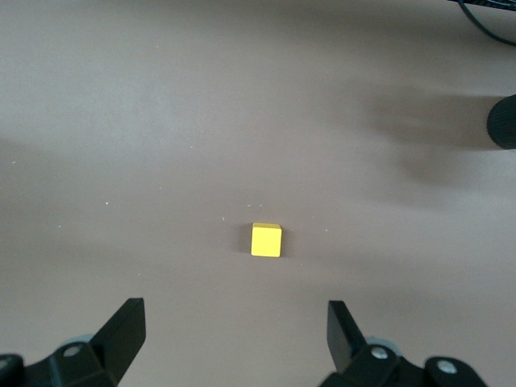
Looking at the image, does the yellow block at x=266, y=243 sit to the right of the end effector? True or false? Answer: true
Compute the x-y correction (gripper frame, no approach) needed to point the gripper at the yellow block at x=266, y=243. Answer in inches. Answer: right 1.0 inches, down 2.6 inches
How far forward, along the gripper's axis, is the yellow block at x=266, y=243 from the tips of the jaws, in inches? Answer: 14.4 inches
